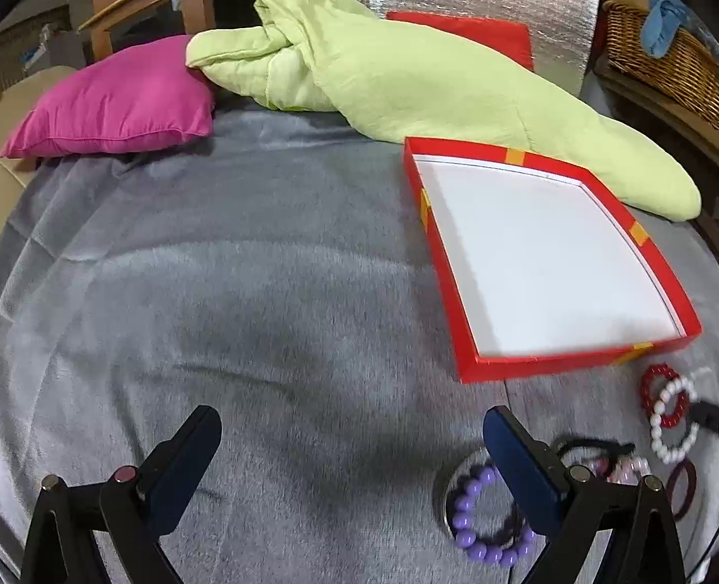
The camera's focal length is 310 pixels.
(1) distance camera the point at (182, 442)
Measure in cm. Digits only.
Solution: 7.0
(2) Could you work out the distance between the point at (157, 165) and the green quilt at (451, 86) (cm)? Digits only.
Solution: 42.7
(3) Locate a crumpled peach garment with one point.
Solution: no crumpled peach garment in view
